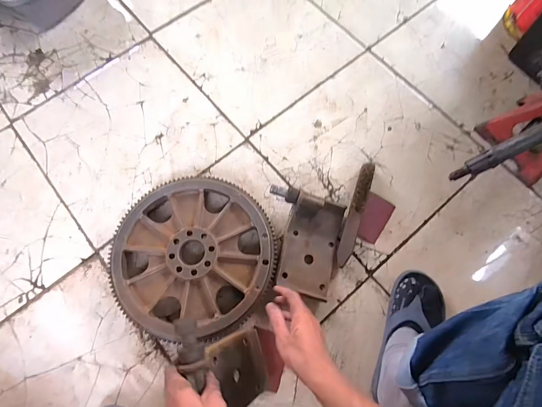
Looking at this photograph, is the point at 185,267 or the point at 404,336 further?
the point at 185,267

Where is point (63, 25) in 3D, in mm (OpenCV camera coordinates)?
(-542, -463, 823)

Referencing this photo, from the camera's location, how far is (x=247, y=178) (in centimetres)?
70.8

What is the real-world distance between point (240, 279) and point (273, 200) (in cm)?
18.9

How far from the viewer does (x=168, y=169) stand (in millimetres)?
719

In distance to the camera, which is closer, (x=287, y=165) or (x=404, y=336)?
(x=404, y=336)

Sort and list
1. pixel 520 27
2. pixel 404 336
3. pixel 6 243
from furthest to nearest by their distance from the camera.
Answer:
pixel 520 27 > pixel 6 243 > pixel 404 336

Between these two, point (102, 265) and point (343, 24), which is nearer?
point (102, 265)

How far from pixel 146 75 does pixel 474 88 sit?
81.4 centimetres

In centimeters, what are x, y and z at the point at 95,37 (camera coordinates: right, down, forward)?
(-45.5, -42.9, 81.6)

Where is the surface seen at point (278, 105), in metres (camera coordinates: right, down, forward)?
(0.018, -0.236, 0.758)

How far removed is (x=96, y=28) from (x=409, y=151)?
33.54 inches

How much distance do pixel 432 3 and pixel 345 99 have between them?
38.2 centimetres

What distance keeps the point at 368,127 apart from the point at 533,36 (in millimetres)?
424

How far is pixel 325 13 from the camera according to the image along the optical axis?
2.730 feet

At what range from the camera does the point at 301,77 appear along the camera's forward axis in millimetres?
780

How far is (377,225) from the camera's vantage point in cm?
67.4

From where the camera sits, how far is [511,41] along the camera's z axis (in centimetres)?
77.8

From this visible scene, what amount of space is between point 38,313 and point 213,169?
0.457 m

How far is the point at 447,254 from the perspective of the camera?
0.655 meters

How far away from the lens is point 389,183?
0.705 m

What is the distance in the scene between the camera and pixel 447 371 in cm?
37.0

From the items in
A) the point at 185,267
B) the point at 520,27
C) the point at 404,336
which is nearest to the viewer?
the point at 404,336
